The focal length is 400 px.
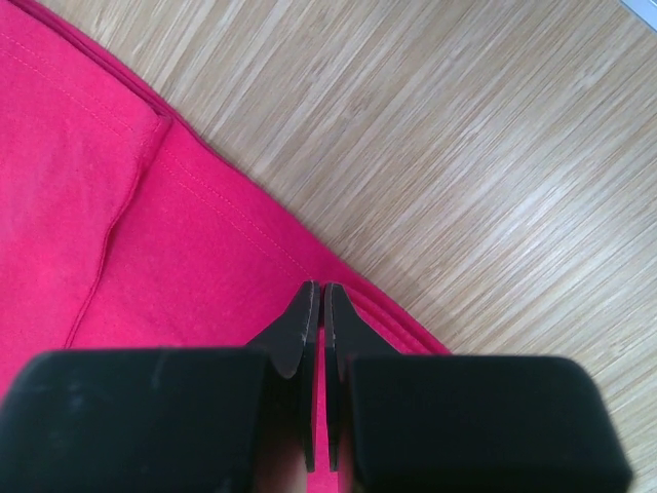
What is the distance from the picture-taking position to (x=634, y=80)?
0.140 meters

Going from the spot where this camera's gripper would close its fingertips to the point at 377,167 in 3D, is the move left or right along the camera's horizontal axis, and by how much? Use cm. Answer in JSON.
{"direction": "right", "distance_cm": 2.2}

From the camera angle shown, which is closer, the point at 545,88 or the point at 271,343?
the point at 271,343

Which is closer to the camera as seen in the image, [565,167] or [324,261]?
[565,167]

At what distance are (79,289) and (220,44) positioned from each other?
0.151 metres

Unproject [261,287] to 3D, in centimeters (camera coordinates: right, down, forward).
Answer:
(-3.3, 2.0, 19.4)

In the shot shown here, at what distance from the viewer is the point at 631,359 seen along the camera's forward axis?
6.22 inches

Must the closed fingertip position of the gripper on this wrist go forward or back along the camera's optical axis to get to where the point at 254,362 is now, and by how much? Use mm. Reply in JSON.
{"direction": "back", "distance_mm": 111}

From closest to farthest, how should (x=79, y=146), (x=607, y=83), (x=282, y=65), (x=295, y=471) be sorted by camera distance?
(x=295, y=471) → (x=607, y=83) → (x=282, y=65) → (x=79, y=146)

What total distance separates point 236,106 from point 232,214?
1.89 inches

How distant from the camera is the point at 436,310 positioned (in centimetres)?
17.3

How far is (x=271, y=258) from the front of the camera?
0.188 meters

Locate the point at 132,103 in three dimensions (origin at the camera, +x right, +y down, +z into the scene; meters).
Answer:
(-0.092, -0.066, 0.186)

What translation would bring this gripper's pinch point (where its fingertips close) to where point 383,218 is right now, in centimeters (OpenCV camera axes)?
(2.5, -3.0, 2.1)

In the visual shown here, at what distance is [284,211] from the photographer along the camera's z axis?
0.179 m

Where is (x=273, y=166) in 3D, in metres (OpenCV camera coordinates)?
(-0.025, -0.035, 0.177)

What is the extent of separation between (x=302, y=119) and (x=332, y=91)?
0.017 m

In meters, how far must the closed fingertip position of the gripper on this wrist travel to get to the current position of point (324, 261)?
0.031

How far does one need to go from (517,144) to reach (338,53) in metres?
0.079

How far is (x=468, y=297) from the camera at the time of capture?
0.168 m

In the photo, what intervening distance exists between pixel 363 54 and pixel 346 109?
0.022 metres

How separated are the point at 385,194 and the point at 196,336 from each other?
4.88 inches

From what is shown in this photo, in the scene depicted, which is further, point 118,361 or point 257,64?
point 257,64

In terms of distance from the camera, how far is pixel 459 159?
15.8 centimetres

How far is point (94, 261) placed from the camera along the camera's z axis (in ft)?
0.703

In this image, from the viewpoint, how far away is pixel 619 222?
14.9 cm

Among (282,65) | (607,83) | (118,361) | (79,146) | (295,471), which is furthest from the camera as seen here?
(79,146)
